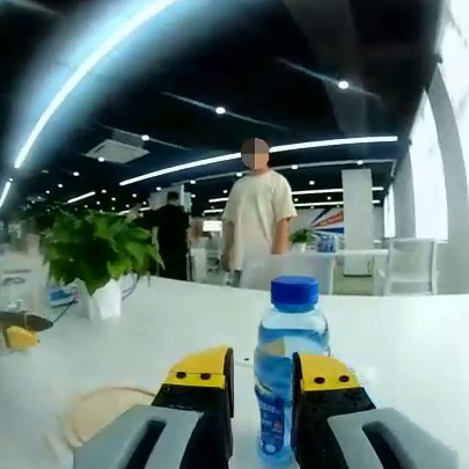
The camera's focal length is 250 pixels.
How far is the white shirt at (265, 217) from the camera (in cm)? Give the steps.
True size ≈ 42.4 cm
Edge pixels: (233, 224), (295, 212)
Size in the image = √((295 − 233)² + (224 − 212)²) = 63 px
Depth = focal length × true size ÷ size in the image = 250 × 42.4 ÷ 63 = 168.3 cm
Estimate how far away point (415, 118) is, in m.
3.157
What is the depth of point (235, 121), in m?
3.431
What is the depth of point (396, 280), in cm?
181.8
